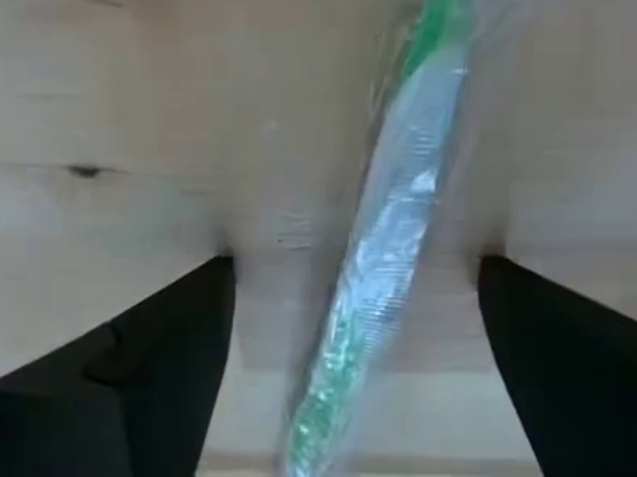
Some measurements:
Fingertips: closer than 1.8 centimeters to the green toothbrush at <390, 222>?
No
